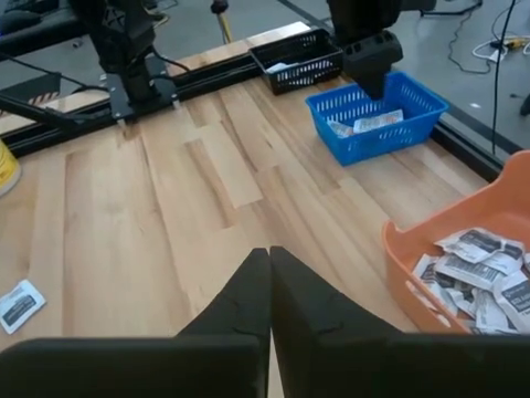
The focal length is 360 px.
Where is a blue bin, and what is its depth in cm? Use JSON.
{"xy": [342, 104], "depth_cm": 53.6}
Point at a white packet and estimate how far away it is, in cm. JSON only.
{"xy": [21, 303], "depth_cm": 42.5}
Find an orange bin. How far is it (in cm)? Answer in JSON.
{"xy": [529, 208], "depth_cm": 36.9}
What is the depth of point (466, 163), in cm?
45.3
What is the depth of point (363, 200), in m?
0.444
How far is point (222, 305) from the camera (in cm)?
6.8
